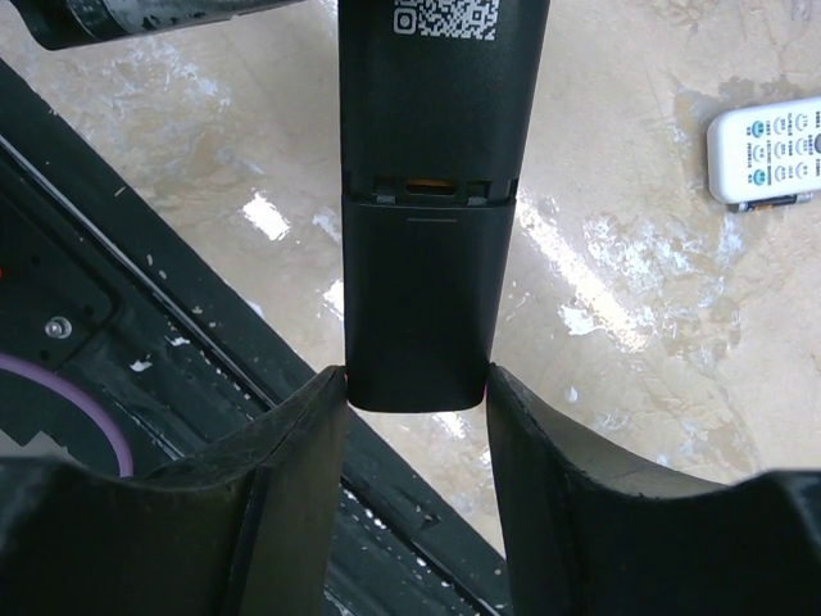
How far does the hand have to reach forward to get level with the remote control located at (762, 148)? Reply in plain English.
Depth-wise, along the approach, the remote control located at (762, 148) lies in front of the fingers by 15.6cm.
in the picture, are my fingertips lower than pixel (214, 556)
No.
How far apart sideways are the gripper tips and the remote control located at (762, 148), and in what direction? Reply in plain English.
Lining my fingers up with the remote control located at (762, 148) takes a sideways move of 18.3cm to the right.
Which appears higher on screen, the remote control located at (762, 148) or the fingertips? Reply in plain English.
The remote control located at (762, 148) is higher in the 2D image.
